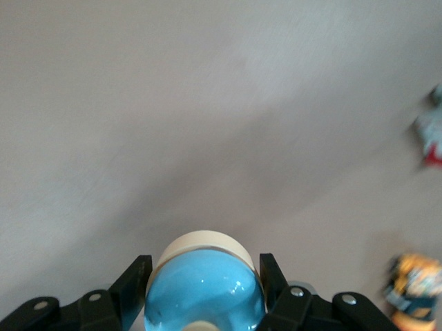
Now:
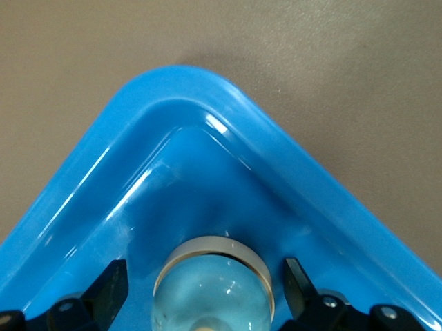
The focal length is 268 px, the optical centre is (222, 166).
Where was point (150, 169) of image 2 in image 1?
out of view
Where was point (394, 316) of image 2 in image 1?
on the gripper
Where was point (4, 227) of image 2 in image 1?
out of view
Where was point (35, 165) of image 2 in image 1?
out of view
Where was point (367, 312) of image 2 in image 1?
on the gripper
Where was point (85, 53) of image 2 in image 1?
[24, 286]
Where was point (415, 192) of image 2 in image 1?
out of view
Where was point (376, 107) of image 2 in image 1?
out of view
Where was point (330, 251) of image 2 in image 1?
out of view
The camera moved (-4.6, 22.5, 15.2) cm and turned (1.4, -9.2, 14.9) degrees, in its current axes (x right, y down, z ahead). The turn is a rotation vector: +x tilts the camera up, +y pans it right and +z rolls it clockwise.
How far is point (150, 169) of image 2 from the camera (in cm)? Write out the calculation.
Same point in image 1: out of view, so can't triangulate
Estimated depth ≈ 13.5 cm
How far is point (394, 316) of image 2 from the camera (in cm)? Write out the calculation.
Same point in image 1: it moves with the camera, so can't triangulate
Estimated depth ≈ 9.2 cm
